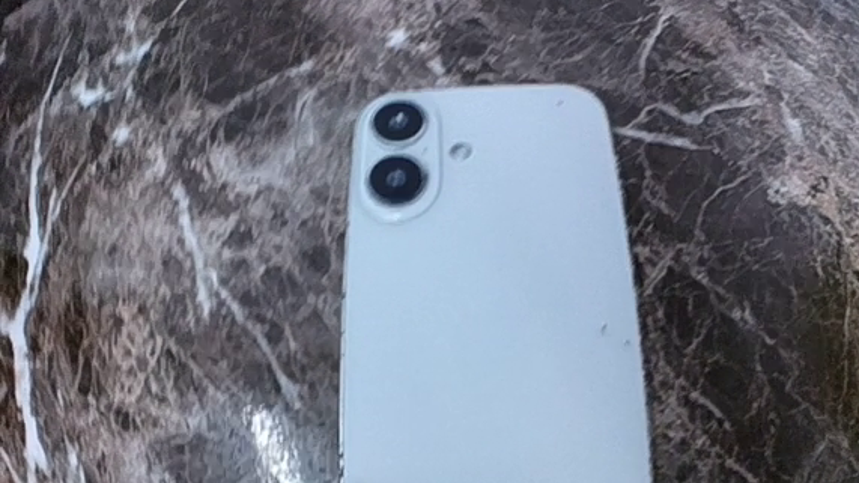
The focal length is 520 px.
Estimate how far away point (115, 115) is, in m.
0.155
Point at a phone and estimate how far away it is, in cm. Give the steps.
Pixel: (497, 419)
Opposite edges: (342, 365), (641, 365)
Size in pixels = 641 - 342 = 299 px
Physical size ≈ 6.9 cm
Distance = focal length * physical size / size in pixels = 520 * 6.9 / 299 = 12.0 cm
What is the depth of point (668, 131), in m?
0.140
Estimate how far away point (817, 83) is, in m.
0.145
